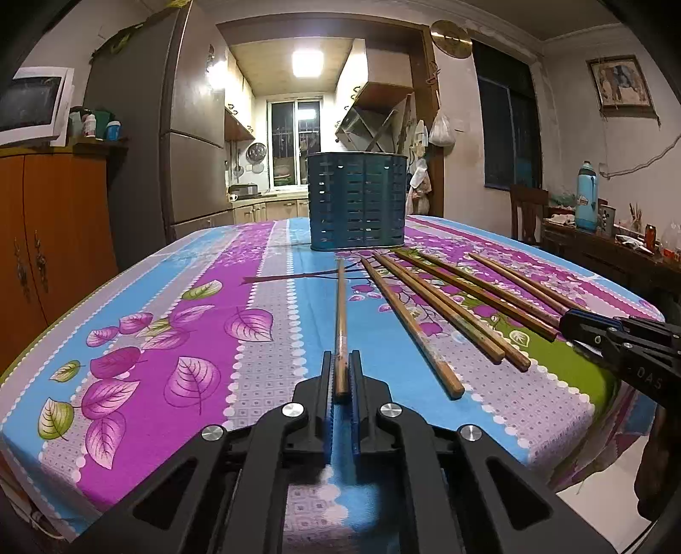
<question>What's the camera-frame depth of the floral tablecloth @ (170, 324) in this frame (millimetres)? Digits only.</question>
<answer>180</answer>
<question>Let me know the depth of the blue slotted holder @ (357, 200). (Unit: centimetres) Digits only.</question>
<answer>35.0</answer>
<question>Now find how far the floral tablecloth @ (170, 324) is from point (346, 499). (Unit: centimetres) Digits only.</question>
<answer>18.4</answer>
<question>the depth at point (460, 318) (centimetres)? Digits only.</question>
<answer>17.1</answer>
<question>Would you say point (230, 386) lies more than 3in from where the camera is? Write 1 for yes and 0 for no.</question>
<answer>1</answer>
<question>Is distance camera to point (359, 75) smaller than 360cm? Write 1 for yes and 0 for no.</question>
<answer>1</answer>
